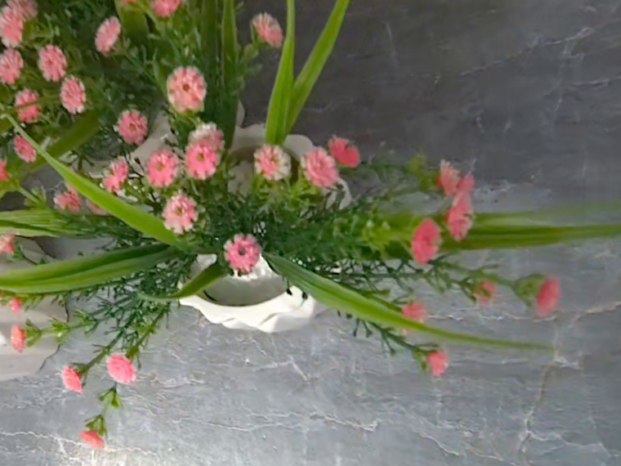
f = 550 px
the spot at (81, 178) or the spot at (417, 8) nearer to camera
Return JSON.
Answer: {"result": "spot at (81, 178)"}
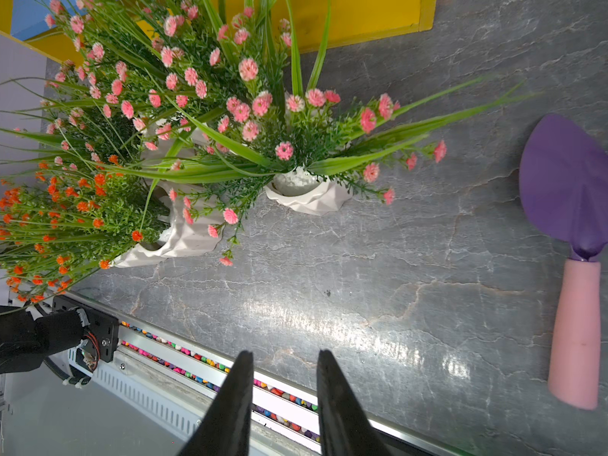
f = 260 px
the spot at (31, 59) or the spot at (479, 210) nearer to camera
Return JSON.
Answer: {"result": "spot at (479, 210)"}
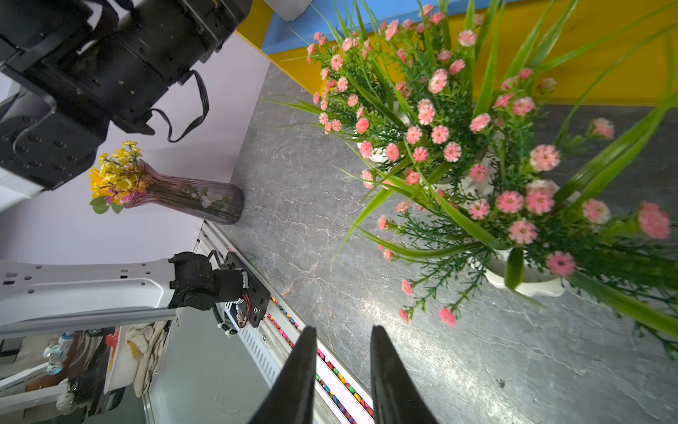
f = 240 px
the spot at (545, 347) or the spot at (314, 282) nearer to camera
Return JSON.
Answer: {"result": "spot at (545, 347)"}
